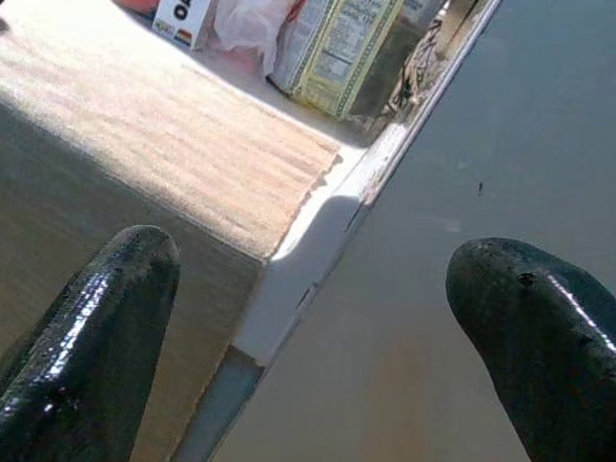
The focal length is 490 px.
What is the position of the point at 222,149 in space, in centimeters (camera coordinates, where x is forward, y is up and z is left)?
(24.0, 4.1, 4.3)

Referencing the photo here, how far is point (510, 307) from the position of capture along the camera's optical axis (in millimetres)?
85

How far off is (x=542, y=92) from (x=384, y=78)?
1.419 feet

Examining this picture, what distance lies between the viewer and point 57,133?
6.76 inches

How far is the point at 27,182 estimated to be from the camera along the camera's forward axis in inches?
6.96

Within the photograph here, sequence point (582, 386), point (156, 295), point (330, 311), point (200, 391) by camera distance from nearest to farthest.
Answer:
point (582, 386) → point (156, 295) → point (330, 311) → point (200, 391)

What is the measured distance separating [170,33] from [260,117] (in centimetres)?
20.0

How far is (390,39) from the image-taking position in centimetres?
50.8

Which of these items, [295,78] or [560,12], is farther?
[295,78]

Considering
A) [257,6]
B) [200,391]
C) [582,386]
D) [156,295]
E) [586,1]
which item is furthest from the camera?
[257,6]

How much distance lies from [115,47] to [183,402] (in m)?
0.253

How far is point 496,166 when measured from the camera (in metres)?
0.139

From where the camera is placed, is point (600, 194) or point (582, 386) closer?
point (582, 386)

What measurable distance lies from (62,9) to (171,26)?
0.133 metres

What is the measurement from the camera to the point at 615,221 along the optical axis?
0.137 m

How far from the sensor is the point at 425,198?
0.147 meters

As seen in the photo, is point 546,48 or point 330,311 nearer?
point 546,48

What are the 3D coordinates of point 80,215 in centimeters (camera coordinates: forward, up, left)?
(17.5, 0.6, 8.4)

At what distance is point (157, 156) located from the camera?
194mm

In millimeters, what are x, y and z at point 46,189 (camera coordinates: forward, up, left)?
(176, 16, 98)

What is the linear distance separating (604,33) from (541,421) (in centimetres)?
9.9

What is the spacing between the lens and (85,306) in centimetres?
6.7

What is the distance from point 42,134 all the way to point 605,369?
0.179 meters
